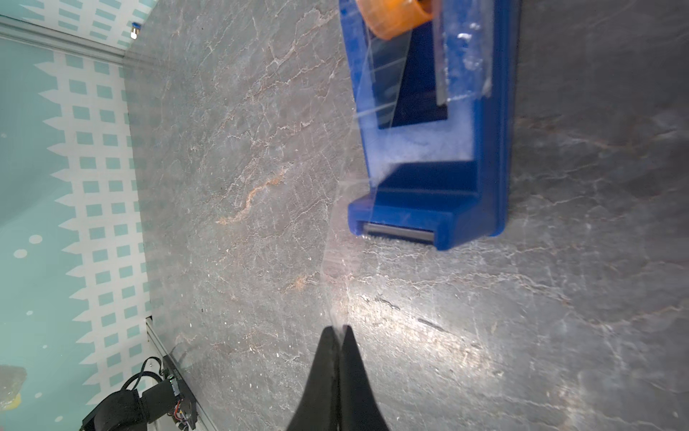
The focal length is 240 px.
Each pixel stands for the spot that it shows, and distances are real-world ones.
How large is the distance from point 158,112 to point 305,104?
0.430 metres

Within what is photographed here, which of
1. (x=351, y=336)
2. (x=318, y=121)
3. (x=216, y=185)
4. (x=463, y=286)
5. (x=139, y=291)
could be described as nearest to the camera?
(x=351, y=336)

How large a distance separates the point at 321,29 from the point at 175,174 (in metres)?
0.392

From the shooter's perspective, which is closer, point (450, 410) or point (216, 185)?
point (450, 410)

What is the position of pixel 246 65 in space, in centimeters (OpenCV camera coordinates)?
(-10.0, -14.5, 26.1)

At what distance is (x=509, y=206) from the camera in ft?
0.401

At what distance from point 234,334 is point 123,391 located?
15.36 inches

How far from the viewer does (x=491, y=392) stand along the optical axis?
0.449ft

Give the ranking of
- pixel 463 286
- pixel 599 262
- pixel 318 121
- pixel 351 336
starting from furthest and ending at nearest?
pixel 318 121, pixel 463 286, pixel 599 262, pixel 351 336

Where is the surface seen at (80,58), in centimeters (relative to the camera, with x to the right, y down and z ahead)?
(-67.1, -36.3, 62.3)

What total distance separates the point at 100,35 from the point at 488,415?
0.956 metres

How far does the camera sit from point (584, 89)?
0.102 meters

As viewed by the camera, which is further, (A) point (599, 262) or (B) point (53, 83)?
(B) point (53, 83)

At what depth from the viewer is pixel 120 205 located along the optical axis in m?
0.703

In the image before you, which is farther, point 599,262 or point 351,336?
point 599,262

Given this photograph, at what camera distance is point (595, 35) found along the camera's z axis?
0.098m

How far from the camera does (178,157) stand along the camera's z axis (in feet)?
1.407

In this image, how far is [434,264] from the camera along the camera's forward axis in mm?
151

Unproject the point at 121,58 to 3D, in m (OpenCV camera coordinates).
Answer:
(-0.604, -0.386, 0.665)

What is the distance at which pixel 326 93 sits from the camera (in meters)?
0.193

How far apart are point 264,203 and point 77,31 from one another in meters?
0.734

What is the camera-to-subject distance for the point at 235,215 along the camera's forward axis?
31.1cm

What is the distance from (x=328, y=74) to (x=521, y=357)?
21.0cm
